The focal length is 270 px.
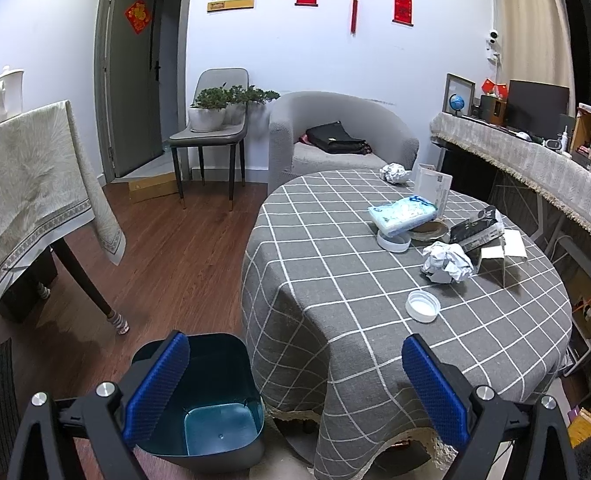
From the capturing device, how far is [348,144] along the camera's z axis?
4.342 feet

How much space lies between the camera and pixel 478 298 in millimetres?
225

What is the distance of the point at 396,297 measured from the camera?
8.82 inches

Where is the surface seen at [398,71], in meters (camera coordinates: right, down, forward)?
(0.681, -1.131, 1.429)

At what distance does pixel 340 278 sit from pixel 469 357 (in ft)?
0.449

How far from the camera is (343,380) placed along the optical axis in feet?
0.597

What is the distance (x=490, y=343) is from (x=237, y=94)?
63.45 inches

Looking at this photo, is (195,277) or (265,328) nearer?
(265,328)

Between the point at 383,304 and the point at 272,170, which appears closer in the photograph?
the point at 383,304

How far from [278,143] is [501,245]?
3.385ft

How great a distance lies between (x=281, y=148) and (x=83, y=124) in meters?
1.749

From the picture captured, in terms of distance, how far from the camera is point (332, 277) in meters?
0.242

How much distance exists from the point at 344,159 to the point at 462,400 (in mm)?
1262

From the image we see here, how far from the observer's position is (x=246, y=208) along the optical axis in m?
1.529

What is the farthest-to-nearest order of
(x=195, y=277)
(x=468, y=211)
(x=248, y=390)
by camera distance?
(x=195, y=277) → (x=248, y=390) → (x=468, y=211)

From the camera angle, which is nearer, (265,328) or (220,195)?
(265,328)

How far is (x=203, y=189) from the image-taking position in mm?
1764

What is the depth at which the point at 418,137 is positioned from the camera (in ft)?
5.426

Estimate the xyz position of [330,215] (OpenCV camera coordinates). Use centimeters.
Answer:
(4.6, -3.2, 35.2)

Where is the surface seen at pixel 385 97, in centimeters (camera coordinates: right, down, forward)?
(59.9, -96.1, 153.8)

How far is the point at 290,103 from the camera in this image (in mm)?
1319

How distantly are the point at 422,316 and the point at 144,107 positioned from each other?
2.926m

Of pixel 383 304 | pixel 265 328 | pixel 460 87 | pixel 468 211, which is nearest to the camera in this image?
pixel 383 304
